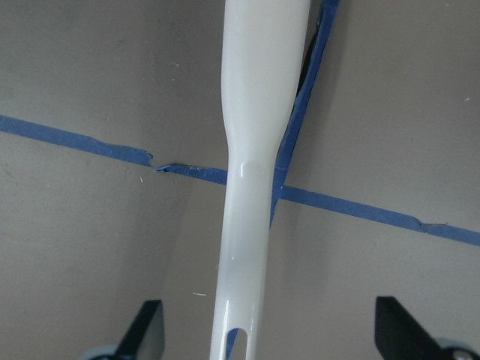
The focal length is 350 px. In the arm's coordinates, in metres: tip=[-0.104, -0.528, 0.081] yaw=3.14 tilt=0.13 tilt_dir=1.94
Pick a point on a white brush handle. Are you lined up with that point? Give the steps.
White brush handle: at (264, 30)
Going straight down, the gripper lands at: (266, 303)
Error right in the picture ≈ 0.002 m
Error up in the picture ≈ 0.124 m
Picture right, in the arm's axes = (cos(yaw), sin(yaw)) = (cos(3.14), sin(3.14)) = (-1.000, 0.002)
Picture up, in the arm's axes = (-sin(yaw), cos(yaw)) = (-0.002, -1.000)
Move = error right · picture right + error up · picture up = 0.002 · (-1.000, 0.002) + 0.124 · (-0.002, -1.000) = (-0.002, -0.124) m
New position = tip + move = (-0.104, -0.528) + (-0.002, -0.124) = (-0.106, -0.652) m
Length of the move = √((-0.002)² + (-0.124)²) = 0.124 m
Lined up (within 0.02 m)? 0.124 ≥ 0.02, so no
